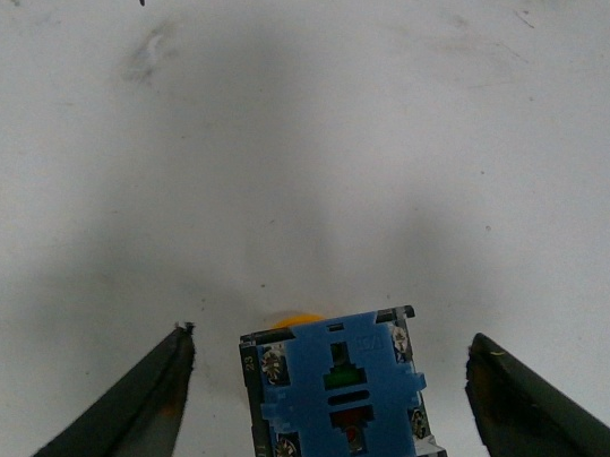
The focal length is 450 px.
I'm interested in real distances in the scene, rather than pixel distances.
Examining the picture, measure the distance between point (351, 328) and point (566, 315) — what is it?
124 mm

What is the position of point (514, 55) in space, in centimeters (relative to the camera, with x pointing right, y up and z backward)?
(9.1, 7.5, -20.1)

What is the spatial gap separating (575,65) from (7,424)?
264mm

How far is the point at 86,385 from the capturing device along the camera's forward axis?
14.8 centimetres

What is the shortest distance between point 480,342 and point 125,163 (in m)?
0.138

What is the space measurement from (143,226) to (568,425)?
5.54 inches

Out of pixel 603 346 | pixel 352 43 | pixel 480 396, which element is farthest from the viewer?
pixel 352 43

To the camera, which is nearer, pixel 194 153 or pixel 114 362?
pixel 114 362

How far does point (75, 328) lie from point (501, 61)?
20.3 cm

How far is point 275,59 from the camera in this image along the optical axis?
0.189m

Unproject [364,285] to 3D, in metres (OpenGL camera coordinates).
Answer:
(0.022, -0.021, -0.168)

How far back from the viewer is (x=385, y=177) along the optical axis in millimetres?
180

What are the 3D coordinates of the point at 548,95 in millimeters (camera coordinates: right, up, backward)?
(104, 57, -197)

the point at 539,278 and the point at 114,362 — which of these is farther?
the point at 539,278

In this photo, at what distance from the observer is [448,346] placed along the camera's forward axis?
0.541ft

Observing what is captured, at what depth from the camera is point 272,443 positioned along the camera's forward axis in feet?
0.278

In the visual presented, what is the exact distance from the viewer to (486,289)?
0.565ft

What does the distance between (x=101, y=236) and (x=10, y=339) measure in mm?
46

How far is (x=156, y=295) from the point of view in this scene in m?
0.159

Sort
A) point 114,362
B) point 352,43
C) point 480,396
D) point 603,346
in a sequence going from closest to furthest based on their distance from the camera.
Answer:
point 480,396
point 114,362
point 603,346
point 352,43

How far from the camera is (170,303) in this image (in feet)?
0.520

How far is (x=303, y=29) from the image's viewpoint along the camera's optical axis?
193 mm

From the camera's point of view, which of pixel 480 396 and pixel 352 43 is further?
pixel 352 43
